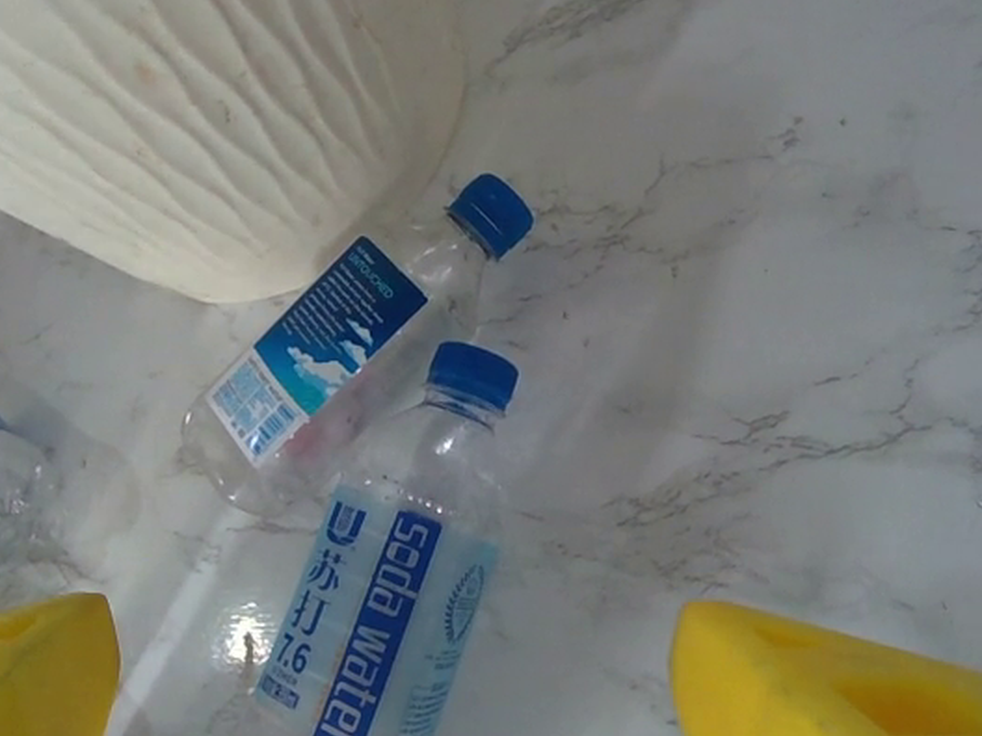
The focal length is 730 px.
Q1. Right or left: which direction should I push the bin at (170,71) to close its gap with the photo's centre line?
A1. right

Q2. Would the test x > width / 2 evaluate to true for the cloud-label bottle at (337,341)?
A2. no

